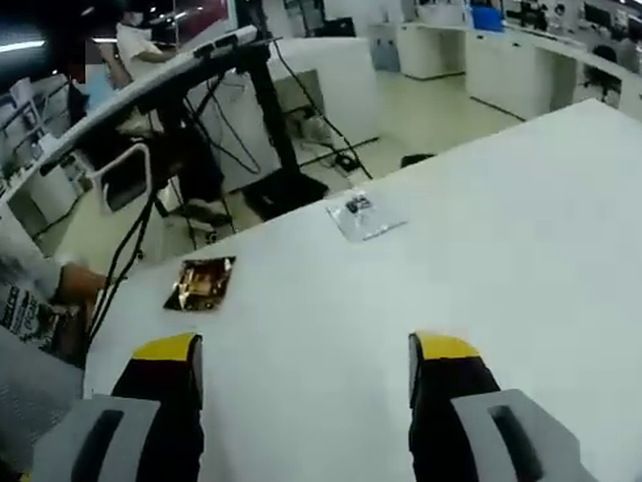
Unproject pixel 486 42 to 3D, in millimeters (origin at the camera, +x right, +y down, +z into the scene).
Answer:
(1476, -1646, 1613)

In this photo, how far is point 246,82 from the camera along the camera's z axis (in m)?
1.309

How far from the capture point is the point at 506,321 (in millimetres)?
158

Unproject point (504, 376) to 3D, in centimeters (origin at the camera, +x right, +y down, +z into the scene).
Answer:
(11.6, 8.8, 13.2)

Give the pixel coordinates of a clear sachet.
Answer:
(359, 213)

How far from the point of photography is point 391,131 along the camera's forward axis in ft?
6.415

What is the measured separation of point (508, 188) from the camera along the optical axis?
0.809 feet

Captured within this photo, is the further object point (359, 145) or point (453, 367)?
point (359, 145)

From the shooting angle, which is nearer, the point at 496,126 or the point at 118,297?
the point at 118,297

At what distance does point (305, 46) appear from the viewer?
4.797 ft

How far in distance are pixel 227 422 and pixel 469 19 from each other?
124.78 inches

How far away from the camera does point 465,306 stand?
175mm

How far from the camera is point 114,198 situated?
108.9 centimetres

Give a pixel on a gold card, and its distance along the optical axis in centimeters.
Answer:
(201, 283), 24.0 centimeters

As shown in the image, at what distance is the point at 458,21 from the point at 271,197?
9.003ft

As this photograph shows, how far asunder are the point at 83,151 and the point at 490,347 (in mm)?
1470

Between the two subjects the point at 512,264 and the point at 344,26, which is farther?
the point at 344,26

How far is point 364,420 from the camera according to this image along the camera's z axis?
0.138 meters

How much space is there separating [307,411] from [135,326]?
0.180m
